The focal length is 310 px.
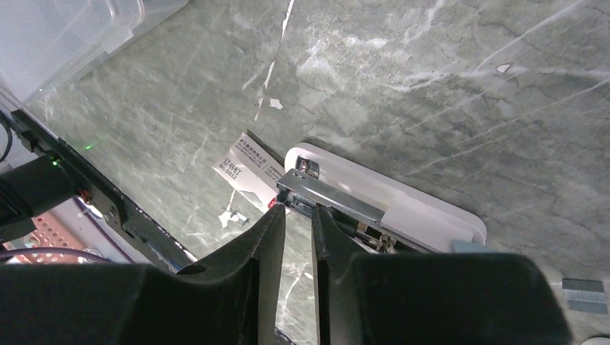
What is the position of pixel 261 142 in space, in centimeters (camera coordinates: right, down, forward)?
(-2.6, -1.8, 19.2)

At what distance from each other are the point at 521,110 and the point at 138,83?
23.9 centimetres

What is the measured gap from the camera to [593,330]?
13.9 cm

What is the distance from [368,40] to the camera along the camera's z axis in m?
0.125

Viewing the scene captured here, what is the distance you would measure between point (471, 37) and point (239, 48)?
10.9 centimetres

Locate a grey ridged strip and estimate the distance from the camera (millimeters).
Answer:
[585,295], 131 millimeters

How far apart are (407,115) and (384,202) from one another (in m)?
0.043

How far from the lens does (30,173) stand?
1.234ft

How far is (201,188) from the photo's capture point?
0.871 feet

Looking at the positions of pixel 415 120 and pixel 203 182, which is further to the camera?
pixel 203 182

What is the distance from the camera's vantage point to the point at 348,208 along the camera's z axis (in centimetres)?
14.6

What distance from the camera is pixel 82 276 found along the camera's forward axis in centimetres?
3.3

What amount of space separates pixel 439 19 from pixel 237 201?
0.186 metres

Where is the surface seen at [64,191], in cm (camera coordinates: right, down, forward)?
(-30.3, 2.4, 39.8)

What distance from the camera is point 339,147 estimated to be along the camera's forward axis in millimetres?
162

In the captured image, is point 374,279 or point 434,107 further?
point 434,107

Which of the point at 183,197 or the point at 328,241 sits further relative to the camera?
the point at 183,197

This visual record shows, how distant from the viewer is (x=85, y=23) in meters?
0.149
